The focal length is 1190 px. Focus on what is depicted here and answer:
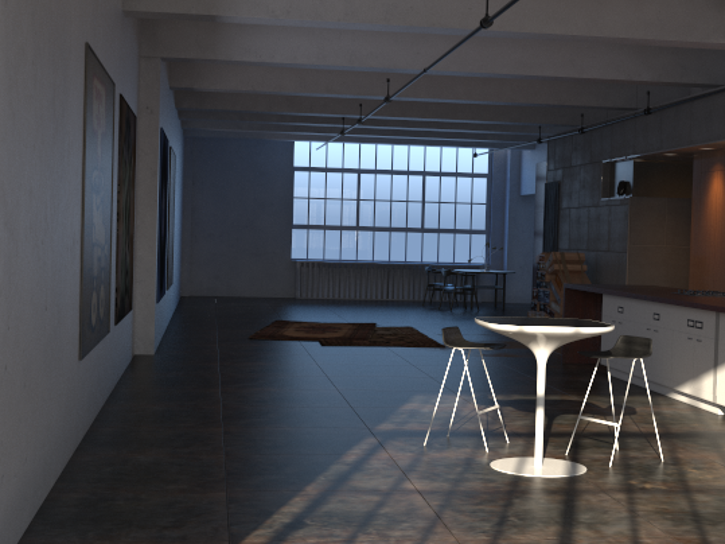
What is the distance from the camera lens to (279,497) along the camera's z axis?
6640 mm

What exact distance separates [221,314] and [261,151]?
684cm

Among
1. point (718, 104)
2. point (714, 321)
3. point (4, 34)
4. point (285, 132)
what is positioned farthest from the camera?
point (285, 132)

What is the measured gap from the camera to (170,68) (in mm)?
16720

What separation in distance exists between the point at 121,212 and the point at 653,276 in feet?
28.7

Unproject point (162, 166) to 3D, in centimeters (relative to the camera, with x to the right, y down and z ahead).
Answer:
(-247, -130, 1475)

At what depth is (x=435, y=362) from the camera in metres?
14.0

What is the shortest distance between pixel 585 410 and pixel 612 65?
5697 millimetres

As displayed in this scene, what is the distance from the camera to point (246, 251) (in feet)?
88.9

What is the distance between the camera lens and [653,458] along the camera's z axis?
811cm

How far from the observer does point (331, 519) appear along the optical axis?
616cm

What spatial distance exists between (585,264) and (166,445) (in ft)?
39.5

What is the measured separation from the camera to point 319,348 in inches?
607

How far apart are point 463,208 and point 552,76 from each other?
13.4m

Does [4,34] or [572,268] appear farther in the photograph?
[572,268]

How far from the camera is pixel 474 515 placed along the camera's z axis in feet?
20.8

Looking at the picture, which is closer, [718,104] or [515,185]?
[718,104]

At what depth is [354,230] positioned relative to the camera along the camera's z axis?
2751 centimetres

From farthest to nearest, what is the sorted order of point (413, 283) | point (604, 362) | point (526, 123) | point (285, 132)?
point (413, 283)
point (285, 132)
point (526, 123)
point (604, 362)

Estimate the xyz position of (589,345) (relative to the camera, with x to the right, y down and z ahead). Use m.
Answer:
(2.76, 0.89, 14.37)

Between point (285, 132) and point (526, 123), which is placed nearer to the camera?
point (526, 123)

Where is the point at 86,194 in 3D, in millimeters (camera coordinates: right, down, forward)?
(-1882, -528, 8184)

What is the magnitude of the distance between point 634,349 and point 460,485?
184cm
